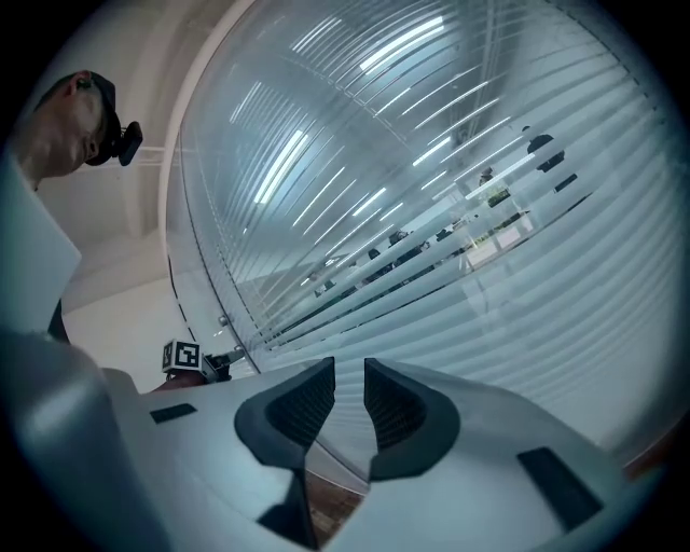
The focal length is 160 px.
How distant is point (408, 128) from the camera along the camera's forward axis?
13.6 cm
